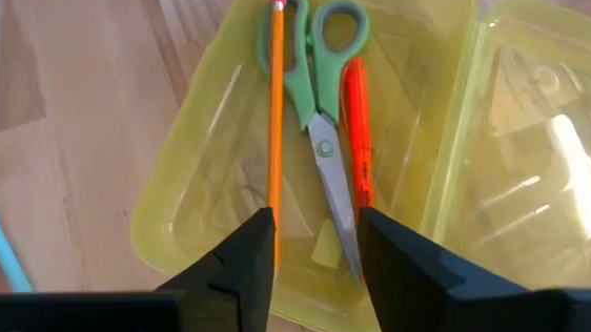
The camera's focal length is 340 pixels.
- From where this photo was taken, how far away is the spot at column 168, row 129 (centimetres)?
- About 21 cm.
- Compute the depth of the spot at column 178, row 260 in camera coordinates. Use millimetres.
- About 192 mm.
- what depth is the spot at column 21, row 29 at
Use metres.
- About 0.23 m.
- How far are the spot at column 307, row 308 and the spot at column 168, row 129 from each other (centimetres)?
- About 14 cm.
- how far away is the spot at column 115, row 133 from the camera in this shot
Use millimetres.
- About 212 mm.
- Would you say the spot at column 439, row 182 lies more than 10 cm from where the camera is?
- Yep.
